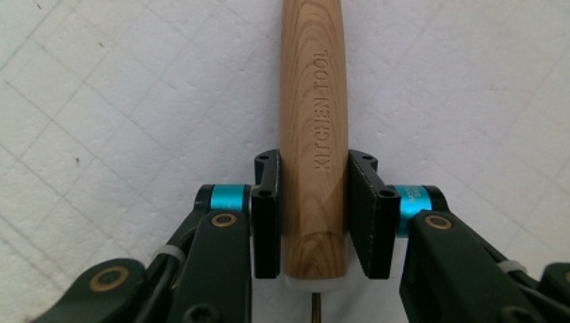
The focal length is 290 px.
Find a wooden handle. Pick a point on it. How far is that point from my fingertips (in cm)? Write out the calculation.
Where the fingertips would meet: pixel (310, 180), depth ≈ 11.4 cm
Wooden handle: pixel (313, 101), depth ≈ 8.1 cm
Forward = object depth - fingertip depth = 8.1 - 11.4 = -3.3 cm
Right of the fingertips ≈ -0.2 cm
Down from the fingertips ≈ -2.4 cm
Total distance = √(forward² + right² + down²) = √((-3.3)² + (-0.2)² + (-2.4)²) = 4.1 cm
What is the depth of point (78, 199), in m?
0.11
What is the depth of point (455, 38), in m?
0.11
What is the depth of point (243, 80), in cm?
11.5
